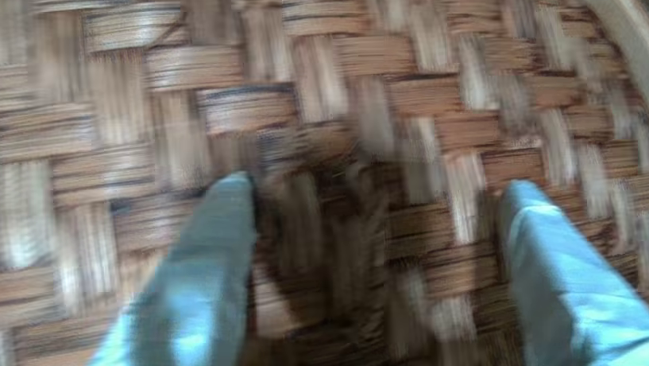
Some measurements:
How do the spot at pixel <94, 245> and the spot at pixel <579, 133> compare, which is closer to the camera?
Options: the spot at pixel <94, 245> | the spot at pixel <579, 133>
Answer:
the spot at pixel <94, 245>
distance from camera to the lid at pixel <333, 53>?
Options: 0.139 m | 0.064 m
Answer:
0.139 m
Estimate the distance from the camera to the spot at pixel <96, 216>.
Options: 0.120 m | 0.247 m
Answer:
0.120 m
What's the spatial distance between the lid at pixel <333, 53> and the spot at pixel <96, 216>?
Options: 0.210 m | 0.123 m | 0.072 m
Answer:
0.072 m
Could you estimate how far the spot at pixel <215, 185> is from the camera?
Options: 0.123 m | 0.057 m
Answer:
0.123 m
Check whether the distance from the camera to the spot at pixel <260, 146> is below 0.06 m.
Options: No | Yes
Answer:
No
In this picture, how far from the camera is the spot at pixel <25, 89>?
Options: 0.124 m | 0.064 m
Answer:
0.124 m
